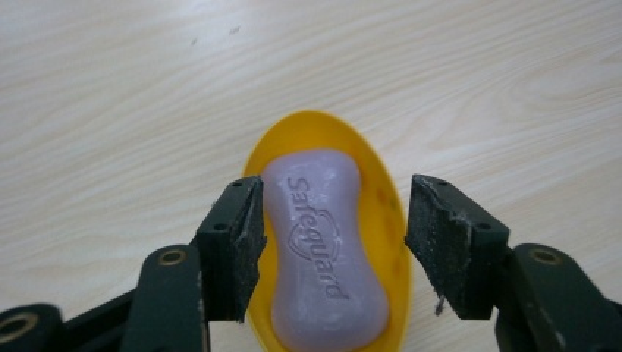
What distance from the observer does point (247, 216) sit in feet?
0.281

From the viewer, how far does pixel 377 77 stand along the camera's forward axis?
0.236m

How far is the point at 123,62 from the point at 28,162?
0.094 meters

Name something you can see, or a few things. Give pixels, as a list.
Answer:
- yellow oval soap dish (311, 128)

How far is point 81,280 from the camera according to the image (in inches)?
7.09

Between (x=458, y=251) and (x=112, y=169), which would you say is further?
(x=112, y=169)

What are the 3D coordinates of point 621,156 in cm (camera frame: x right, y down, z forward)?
(20.9, -1.4, 21.4)

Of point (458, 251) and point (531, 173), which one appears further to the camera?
point (531, 173)

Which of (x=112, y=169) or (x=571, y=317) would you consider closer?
(x=571, y=317)

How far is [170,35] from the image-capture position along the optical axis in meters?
0.249

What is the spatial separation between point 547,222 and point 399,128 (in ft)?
0.355

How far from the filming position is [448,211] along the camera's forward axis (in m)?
0.081

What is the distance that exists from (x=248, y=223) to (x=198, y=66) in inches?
7.62

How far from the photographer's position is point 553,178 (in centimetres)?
20.7

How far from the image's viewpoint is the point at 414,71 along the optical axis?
23.8cm

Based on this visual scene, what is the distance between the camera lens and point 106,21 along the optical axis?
25.4 cm

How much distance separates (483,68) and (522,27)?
59 millimetres

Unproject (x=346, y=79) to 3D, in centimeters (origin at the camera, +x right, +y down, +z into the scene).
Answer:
(2.6, -7.1, 23.4)
